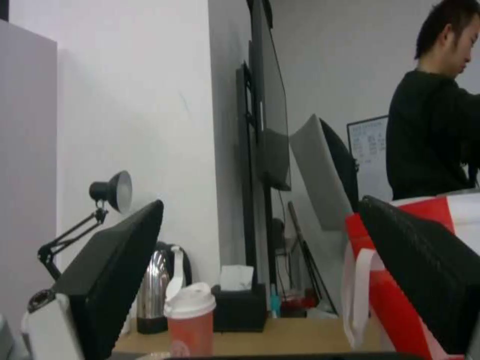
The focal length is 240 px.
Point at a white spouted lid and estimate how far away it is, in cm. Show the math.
Position in the image: (194, 301)
Endpoints: (164, 313), (211, 294)
Apparent span = √((211 − 164)² + (313 − 294)²) = 51 px
Actual span ≈ 7.9 cm
Distance = focal length × actual span / apparent span = 240 × 7.9 / 51 = 37.2 cm
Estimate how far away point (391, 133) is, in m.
1.160
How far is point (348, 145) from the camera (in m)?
2.595
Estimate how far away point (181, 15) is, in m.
1.071
